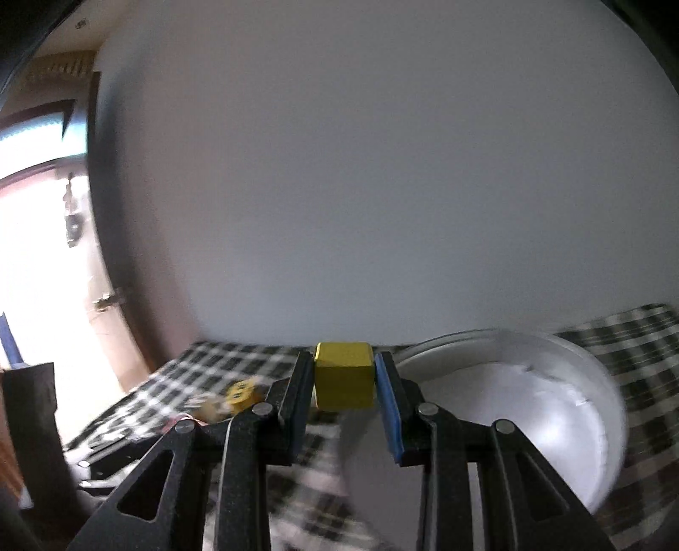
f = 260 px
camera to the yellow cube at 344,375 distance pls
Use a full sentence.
The estimated depth of the yellow cube at 344,375 from the camera is 11.8 centimetres.
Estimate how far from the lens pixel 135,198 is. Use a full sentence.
The distance between the lens and pixel 135,198 is 59.0 centimetres.
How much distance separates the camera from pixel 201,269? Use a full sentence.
From where the picture was taken, pixel 201,269 is about 56.2 centimetres away.
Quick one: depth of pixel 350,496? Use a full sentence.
In camera coordinates, pixel 350,496 has a depth of 19.2 centimetres.
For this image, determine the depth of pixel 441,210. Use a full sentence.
The estimated depth of pixel 441,210 from the camera is 32.8 centimetres.
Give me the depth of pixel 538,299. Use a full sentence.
Pixel 538,299 lies at roughly 31.5 centimetres from the camera.
